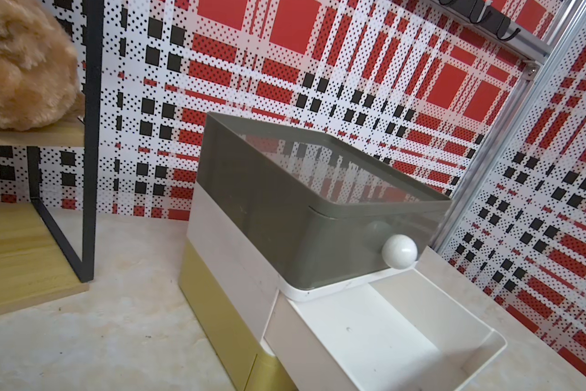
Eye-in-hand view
Operator: Check whether the width of the white knob at pixel x=400, y=248 is under 5 centimeters.
Robot: yes
